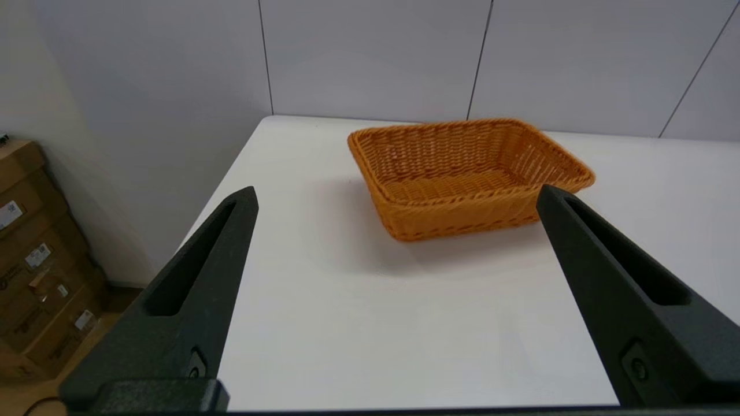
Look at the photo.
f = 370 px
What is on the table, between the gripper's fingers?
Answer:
An empty woven basket
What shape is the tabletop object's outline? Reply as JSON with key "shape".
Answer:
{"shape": "rectangle"}
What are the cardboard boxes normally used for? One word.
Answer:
Storage
What's the distance from my viewpoint to the basket at (469, 173)?
Answer:
Roughly 610 mm from the viewpoint.
